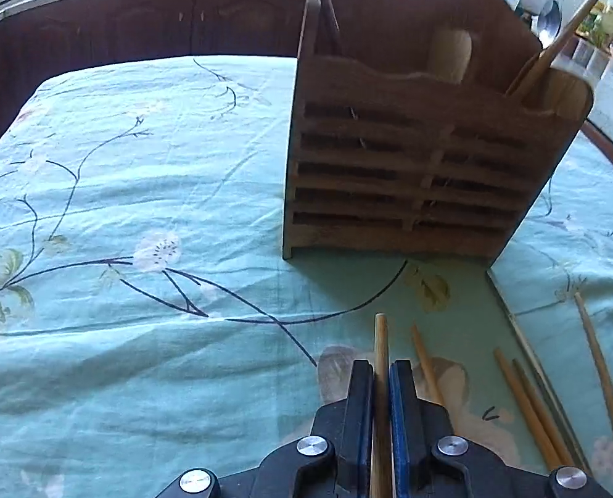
### Which one's nearer, the spot at pixel (119, 45) or the spot at pixel (219, 200)? Tell me briefly.
Looks like the spot at pixel (219, 200).

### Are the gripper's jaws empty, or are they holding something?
The jaws are closed around a thin wooden stick.

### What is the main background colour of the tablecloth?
Light blue-green

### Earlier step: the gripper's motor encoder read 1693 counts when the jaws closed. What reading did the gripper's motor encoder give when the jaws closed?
The motor encoder read 1693 counts.

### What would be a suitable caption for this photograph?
A gripper holds a thin wooden stick above a cloth-covered table on which a utensil holder stands.

### Would you say the wooden holder located at (407, 168) sits under 14 centimetres away from the camera? Return a boolean.
False

### Find the depth of the spot at pixel (402, 172). Tell me briefly.
Its depth is about 18.2 centimetres.

